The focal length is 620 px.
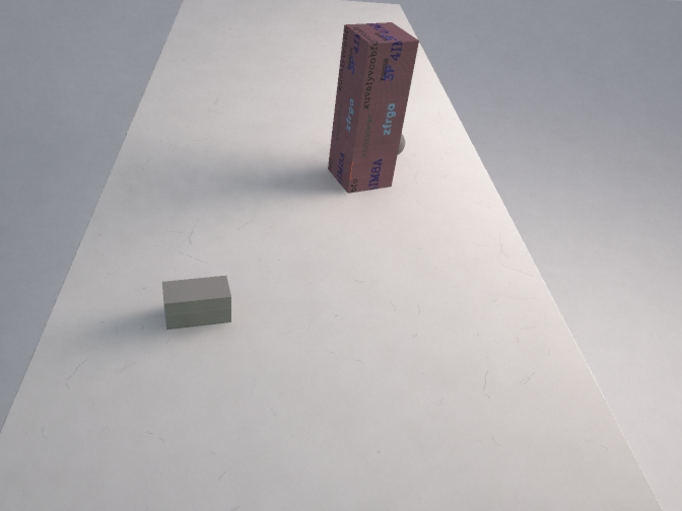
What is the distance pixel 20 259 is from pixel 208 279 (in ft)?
4.511

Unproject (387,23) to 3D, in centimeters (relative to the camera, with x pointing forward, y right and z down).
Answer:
(77.9, 5.7, -29.0)

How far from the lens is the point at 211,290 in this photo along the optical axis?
23.69 inches

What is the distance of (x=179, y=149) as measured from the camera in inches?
34.77

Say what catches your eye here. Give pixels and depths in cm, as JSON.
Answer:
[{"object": "block", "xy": [197, 302], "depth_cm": 59.0}, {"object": "box", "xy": [370, 104], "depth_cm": 76.6}]

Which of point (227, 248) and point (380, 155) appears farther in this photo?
point (380, 155)

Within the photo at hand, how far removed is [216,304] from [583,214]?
196.1cm

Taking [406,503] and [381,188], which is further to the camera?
[381,188]

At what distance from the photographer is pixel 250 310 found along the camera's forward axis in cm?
63.5

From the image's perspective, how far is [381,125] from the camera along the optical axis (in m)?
0.792

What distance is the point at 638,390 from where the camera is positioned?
1.618m

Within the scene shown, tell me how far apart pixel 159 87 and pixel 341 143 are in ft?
1.321

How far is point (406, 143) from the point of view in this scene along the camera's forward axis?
0.975 meters

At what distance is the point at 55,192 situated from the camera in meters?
2.023

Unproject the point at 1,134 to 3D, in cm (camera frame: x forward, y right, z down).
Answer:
(228.4, -128.9, -46.1)

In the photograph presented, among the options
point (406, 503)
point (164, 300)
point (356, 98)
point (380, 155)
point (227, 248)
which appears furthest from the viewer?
point (380, 155)

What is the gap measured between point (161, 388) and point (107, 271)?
0.590ft

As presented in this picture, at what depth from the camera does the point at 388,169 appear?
0.842 m
